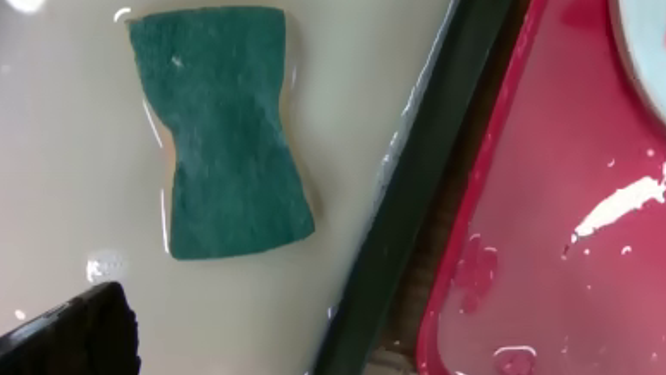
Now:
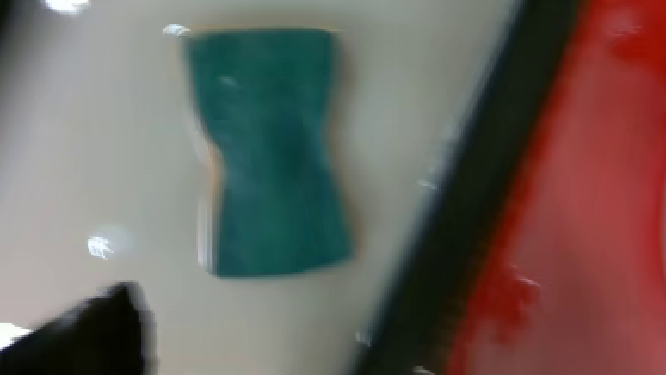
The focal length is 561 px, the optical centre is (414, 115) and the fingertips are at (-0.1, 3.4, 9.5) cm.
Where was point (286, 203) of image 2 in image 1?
[245, 182]
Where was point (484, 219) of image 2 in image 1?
[445, 191]
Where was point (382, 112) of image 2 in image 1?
[338, 89]
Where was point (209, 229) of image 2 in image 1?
[169, 212]
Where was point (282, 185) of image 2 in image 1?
[240, 164]
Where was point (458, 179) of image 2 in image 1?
[417, 152]
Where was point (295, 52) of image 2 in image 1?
[246, 30]
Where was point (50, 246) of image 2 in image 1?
[8, 240]
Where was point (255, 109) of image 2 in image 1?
[207, 88]
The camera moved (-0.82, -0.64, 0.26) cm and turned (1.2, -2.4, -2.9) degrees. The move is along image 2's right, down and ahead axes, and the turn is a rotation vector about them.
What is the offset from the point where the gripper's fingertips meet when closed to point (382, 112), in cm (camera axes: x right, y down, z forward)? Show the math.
Same point in image 1: (338, 89)
Lens distortion: small
Corrected for the turn = (338, 89) rotated by (-1.2, 2.4, 2.9) degrees = (363, 98)
Parallax in x = 363 - 382 = -19 px
Pixels from centre = 363 - 414 = -51 px
Depth = (focal length * move right - pixels from centre * move ahead) / parallax = (561 * (-0.82) - (-51) * 0.26) / (-19) = (-460.02 - (-13.26)) / (-19) = -446.76 / (-19) = 23.5 cm
Right of the camera = (x - centre x) * depth / focal length = (382 - 414) * 23.5 / 561 = -1.3 cm
Down from the camera = (y - centre y) * depth / focal length = (112 - 115) * 23.5 / 561 = -0.1 cm
From the fingertips = (right, down, depth) - fingertips = (-1.3, -0.1, 23.5) - (-0.1, 3.4, 9.5) = (-1.2, -3.5, 14.0) cm
Between the fingers? no
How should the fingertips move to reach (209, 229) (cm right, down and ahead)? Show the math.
Same point in image 1: (169, 212)
Lens distortion: small
Corrected for the turn = (169, 212) rotated by (-1.2, 2.4, 2.9) degrees = (191, 211)
Parallax in x = 191 - 209 = -18 px
Pixels from centre = 191 - 414 = -223 px
Depth = (focal length * move right - pixels from centre * move ahead) / parallax = (561 * (-0.82) - (-223) * 0.26) / (-18) = (-460.02 - (-57.98)) / (-18) = -402.04 / (-18) = 22.3 cm
Right of the camera = (x - centre x) * depth / focal length = (209 - 414) * 22.3 / 561 = -8.1 cm
Down from the camera = (y - centre y) * depth / focal length = (229 - 115) * 22.3 / 561 = 4.5 cm
From the fingertips = (right, down, depth) - fingertips = (-8.1, 4.5, 22.3) - (-0.1, 3.4, 9.5) = (-8.0, 1.1, 12.8) cm
Between the fingers? no
